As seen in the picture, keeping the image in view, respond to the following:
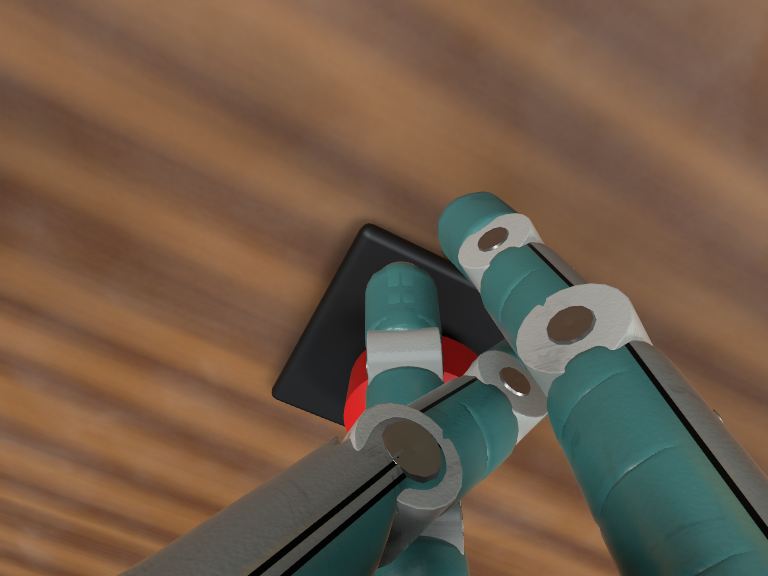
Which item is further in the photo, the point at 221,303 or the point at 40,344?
the point at 40,344

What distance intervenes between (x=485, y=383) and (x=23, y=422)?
0.913 ft

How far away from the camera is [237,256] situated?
0.22 metres

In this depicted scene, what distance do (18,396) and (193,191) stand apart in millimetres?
157

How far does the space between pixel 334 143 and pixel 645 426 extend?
0.15 metres

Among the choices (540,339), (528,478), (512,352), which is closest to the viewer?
(540,339)

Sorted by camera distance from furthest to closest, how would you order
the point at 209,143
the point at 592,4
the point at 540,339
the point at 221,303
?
the point at 221,303, the point at 209,143, the point at 592,4, the point at 540,339

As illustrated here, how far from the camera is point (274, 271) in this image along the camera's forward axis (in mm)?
224

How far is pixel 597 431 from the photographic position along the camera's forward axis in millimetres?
68

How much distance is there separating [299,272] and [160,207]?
0.184ft

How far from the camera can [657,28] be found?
0.17 meters

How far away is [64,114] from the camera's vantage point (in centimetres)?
19.4

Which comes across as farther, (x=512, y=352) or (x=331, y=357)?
(x=331, y=357)

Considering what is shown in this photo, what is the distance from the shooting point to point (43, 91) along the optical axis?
19.0cm

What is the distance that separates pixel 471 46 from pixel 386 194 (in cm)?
5.5

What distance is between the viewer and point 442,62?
175mm

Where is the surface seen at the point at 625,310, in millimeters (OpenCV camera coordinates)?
(34, 3, 80)

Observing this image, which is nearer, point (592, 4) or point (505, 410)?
point (505, 410)

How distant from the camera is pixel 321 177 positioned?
0.20m

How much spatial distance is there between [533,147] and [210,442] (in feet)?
0.68

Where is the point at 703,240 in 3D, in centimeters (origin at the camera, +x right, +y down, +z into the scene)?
(11.2, -1.7, 20.2)

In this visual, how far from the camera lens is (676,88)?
0.569ft

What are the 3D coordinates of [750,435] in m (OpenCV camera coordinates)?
(0.162, 0.065, 0.255)
